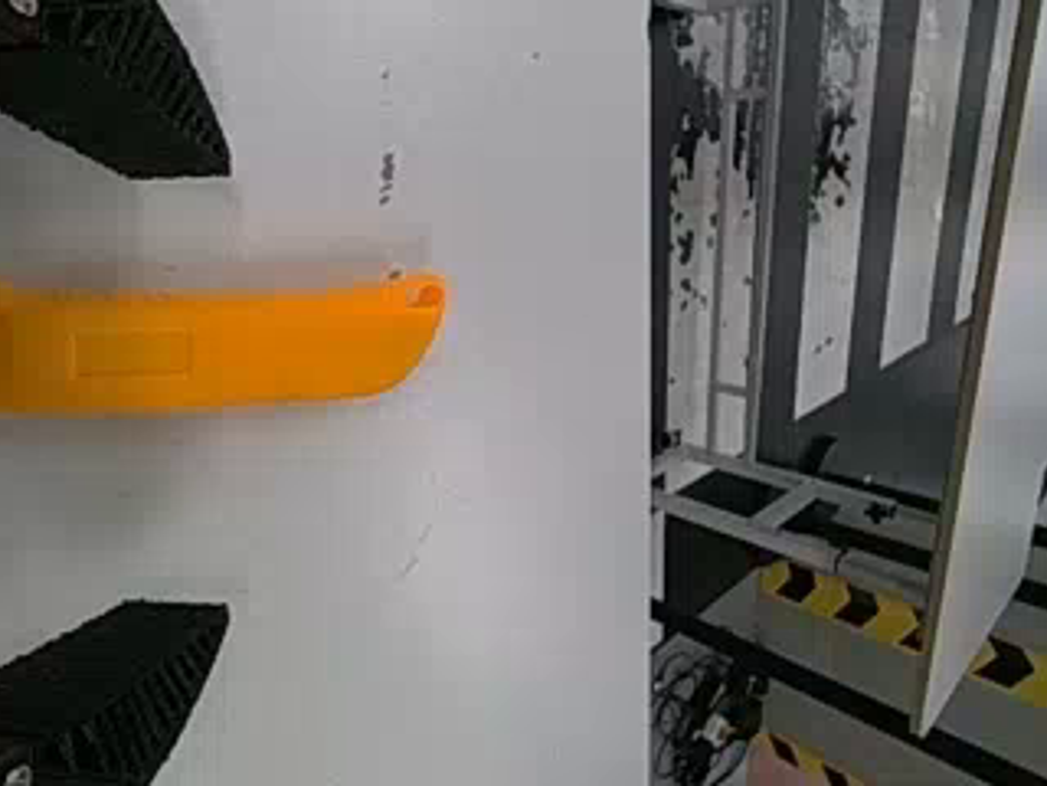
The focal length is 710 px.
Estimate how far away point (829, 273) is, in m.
2.23
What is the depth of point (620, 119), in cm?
28.8
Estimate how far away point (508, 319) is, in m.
0.27
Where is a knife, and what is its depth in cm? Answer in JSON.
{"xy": [194, 348], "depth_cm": 17.0}
